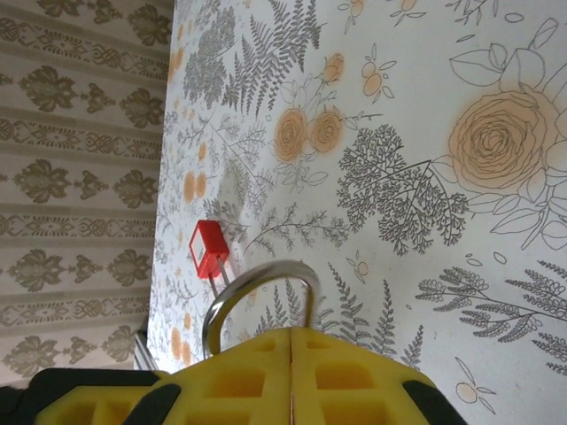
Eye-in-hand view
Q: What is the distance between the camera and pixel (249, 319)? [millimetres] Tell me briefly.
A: Measured from the camera, pixel (249, 319) is 292 millimetres away.
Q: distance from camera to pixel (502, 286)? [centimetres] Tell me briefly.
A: Relative to the camera, pixel (502, 286) sits at a depth of 13.2 centimetres.
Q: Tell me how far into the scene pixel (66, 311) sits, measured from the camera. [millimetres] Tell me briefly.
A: From the lens, pixel (66, 311) is about 568 millimetres away.
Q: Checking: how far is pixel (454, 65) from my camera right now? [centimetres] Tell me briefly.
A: From the lens, pixel (454, 65) is about 15.2 centimetres away.
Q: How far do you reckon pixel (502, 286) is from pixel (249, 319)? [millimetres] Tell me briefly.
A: The distance of pixel (502, 286) from pixel (249, 319) is about 206 millimetres.
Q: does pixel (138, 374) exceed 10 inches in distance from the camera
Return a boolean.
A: false
